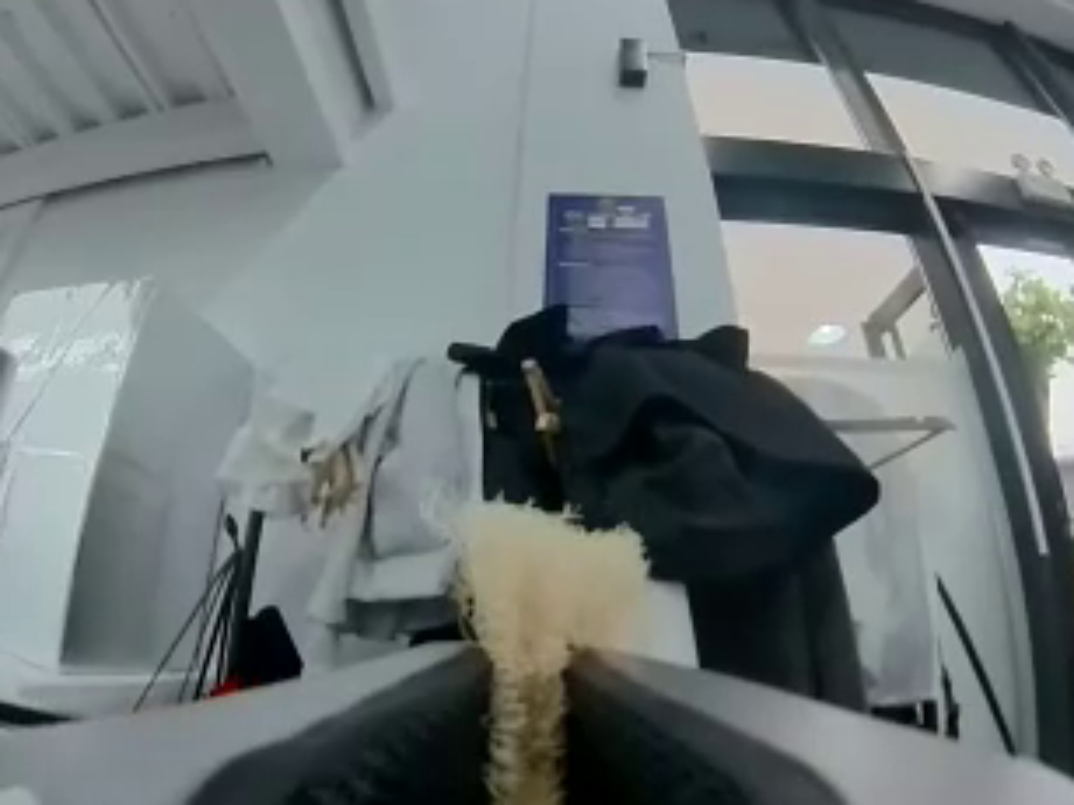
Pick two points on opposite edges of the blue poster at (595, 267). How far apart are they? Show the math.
Actual size ~ 29.3 cm
Edges: (547, 267), (669, 267)
Size in pixels = 669 - 547 = 122 px
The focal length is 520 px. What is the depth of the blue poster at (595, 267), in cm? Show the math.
Distance from the camera = focal length * actual size / size in pixels = 520 * 29.3 / 122 = 124.9 cm
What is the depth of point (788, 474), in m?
0.547
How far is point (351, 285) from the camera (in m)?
1.252
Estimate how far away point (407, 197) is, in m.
1.379
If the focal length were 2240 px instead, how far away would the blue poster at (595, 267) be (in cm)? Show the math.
Distance from the camera = focal length * actual size / size in pixels = 2240 * 29.3 / 122 = 538.0 cm
